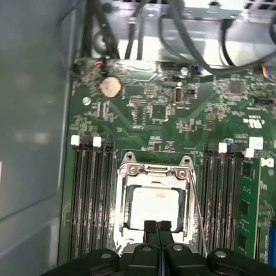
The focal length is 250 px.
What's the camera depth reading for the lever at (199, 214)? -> 23 cm
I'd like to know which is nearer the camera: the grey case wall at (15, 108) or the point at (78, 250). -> the grey case wall at (15, 108)
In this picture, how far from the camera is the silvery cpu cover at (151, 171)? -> 23 cm
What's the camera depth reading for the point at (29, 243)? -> 19 cm
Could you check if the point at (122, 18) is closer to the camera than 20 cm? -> no
